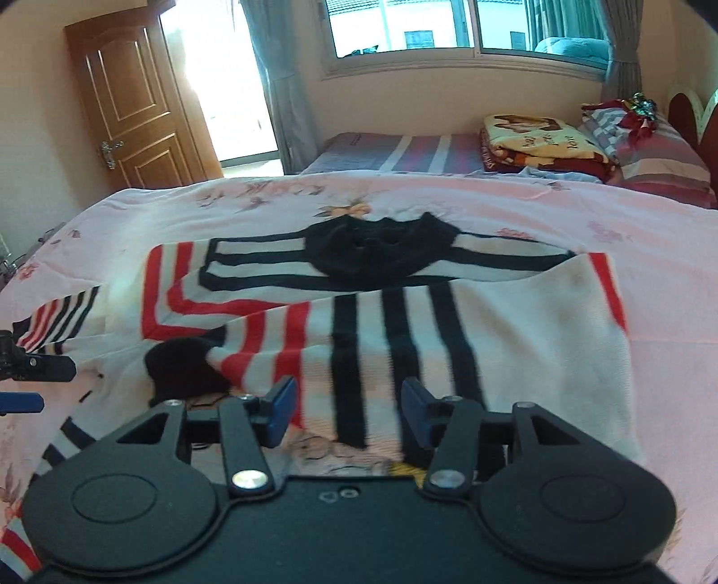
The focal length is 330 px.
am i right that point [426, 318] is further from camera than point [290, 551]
yep
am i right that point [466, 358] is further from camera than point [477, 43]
nope
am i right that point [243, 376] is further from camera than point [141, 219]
nope
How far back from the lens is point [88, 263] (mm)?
464 millimetres
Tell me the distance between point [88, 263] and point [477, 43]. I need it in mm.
1908 millimetres
